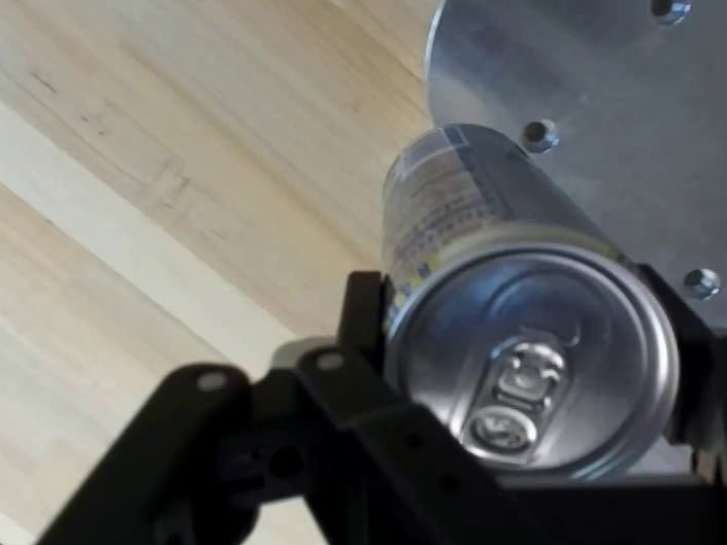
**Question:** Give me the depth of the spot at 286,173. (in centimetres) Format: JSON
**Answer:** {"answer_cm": 35}

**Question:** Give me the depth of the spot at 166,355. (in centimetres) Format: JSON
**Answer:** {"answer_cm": 39}

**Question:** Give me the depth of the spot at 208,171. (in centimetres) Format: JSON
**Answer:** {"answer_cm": 35}

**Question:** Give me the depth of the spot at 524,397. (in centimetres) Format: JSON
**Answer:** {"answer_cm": 14}

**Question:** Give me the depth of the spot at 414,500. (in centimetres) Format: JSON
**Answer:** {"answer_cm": 8}

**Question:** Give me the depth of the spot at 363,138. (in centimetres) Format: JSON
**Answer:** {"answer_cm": 34}

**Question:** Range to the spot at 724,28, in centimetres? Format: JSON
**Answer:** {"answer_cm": 29}

